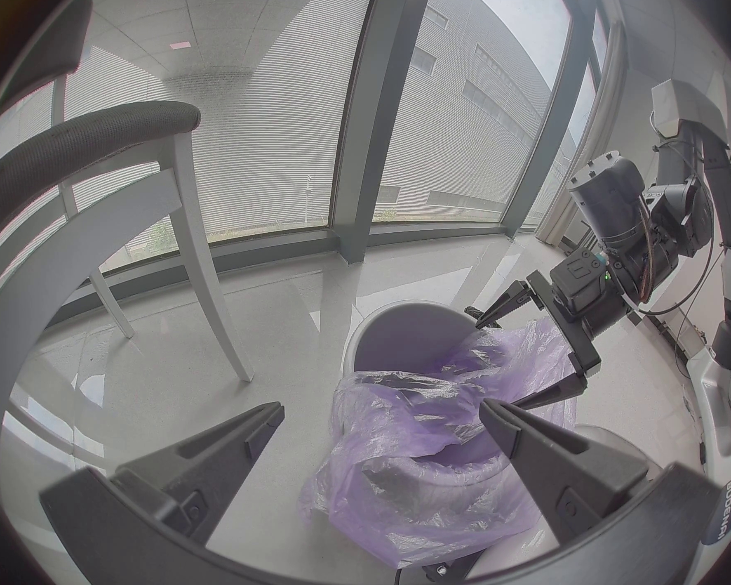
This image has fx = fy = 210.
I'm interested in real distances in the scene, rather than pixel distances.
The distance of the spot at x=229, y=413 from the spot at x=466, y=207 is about 1347 mm.
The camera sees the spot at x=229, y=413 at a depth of 326 mm.
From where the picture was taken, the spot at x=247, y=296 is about 539 mm away.
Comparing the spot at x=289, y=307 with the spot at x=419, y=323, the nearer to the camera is the spot at x=419, y=323.
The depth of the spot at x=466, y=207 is 1109 mm.
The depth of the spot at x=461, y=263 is 919 mm.
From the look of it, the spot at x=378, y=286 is 675 mm from the camera.
